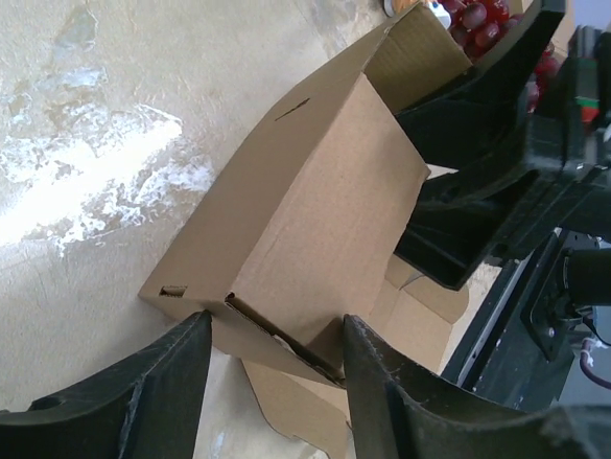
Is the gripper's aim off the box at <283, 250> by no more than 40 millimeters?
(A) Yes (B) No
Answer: A
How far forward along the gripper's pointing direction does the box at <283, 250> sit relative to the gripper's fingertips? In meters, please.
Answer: 0.011 meters.
